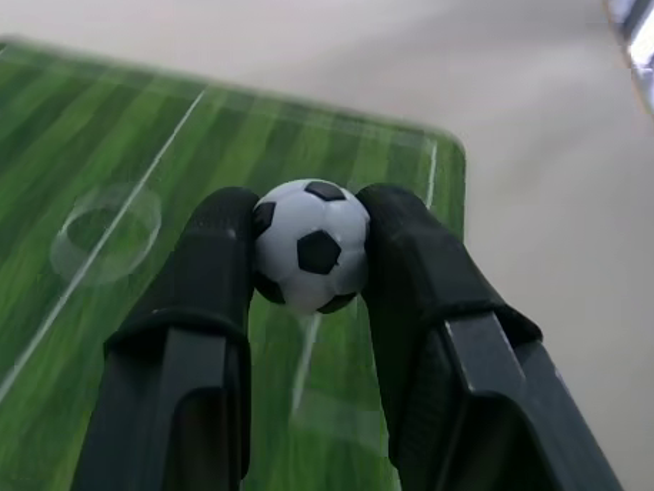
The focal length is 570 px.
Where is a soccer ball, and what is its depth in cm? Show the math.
Pixel: (312, 221)
Endpoints: (310, 180), (310, 313)
Size in pixels = 313 - 180 = 133 px
Physical size ~ 2.2 cm
Depth = focal length * physical size / size in pixels = 570 * 2.2 / 133 = 9.4 cm
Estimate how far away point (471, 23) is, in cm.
32.8
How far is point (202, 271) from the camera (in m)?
0.070
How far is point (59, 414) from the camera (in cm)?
15.3
